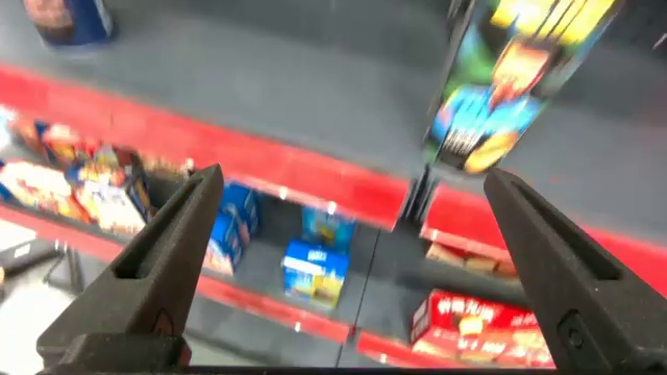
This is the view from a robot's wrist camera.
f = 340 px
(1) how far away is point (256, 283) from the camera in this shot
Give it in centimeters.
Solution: 58.6 centimeters
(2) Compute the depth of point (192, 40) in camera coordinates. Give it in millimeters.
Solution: 346 millimeters
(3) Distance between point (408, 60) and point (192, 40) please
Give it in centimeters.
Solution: 22.3 centimeters
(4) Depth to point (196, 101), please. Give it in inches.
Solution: 11.5 inches
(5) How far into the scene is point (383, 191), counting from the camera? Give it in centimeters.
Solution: 27.3 centimeters
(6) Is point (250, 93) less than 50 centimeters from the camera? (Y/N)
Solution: Y
